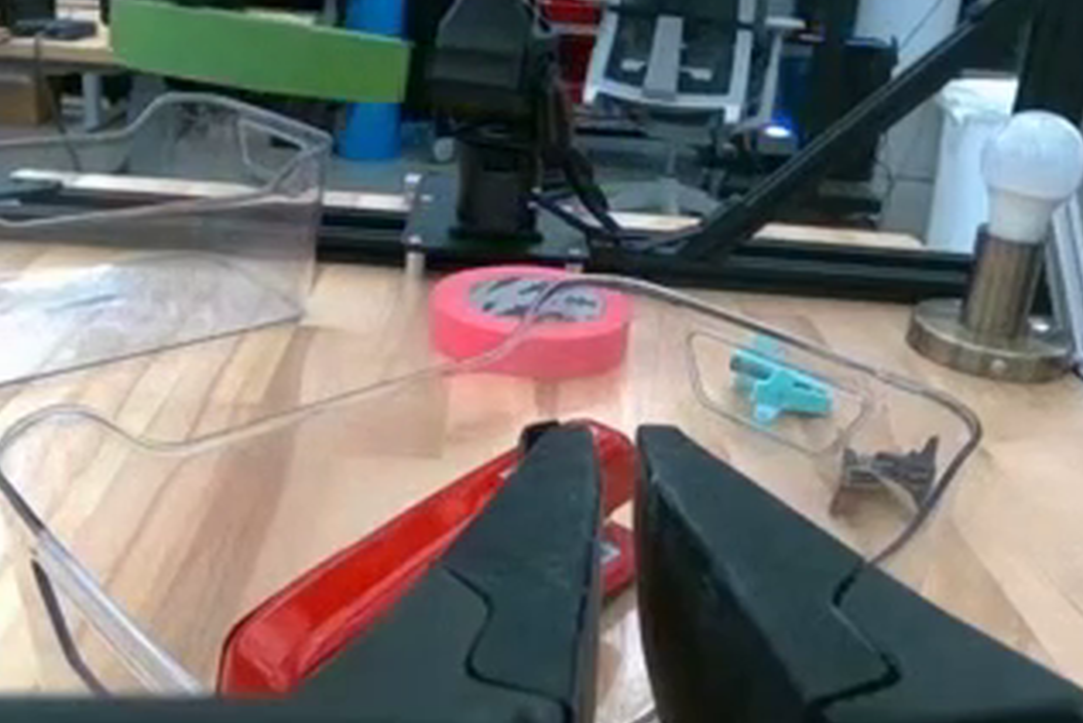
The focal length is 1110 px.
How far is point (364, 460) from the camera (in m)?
0.51
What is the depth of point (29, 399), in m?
0.53
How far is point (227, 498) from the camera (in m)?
0.46
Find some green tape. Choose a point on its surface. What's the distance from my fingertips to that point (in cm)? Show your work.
Where the fingertips would meet: at (623, 485), depth ≈ 11.0 cm
Green tape: at (248, 53), depth ≈ 42.5 cm
Forward = object depth - fingertip depth = 42.5 - 11.0 = 31.5 cm
Right of the fingertips ≈ -11.4 cm
Down from the fingertips ≈ -11.0 cm
Distance = √(forward² + right² + down²) = √(31.5² + (-11.4)² + (-11.0)²) = 35.3 cm
